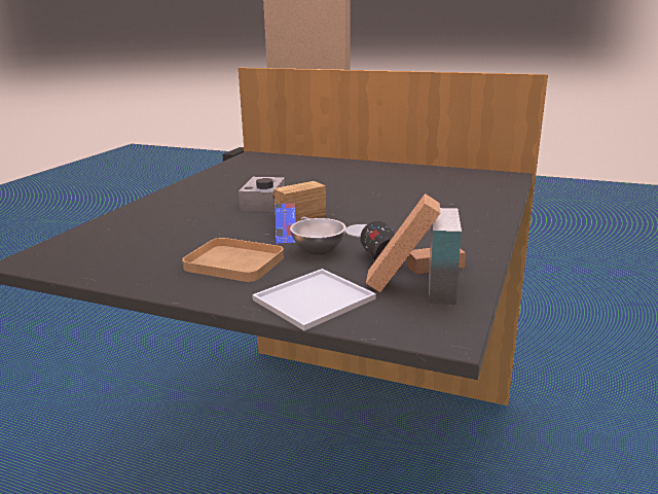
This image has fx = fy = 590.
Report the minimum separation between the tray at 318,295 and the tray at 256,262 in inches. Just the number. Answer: 2.7
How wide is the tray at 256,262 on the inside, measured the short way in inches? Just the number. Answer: 5.9
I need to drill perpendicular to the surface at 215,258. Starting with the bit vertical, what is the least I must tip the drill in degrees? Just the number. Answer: 0
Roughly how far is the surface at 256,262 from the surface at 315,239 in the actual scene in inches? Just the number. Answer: 5.5
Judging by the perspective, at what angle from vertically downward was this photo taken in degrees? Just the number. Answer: 68
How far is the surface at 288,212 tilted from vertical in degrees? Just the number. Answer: 58
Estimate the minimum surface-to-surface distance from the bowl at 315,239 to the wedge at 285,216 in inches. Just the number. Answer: 1.4
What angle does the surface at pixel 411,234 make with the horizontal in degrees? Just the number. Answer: 89
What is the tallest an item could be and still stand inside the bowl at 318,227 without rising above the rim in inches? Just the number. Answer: 2.2
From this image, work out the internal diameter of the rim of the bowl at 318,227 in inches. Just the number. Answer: 4.6
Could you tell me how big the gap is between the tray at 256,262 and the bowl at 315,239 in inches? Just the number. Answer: 1.2
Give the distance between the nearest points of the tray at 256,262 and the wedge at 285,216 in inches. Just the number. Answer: 2.3
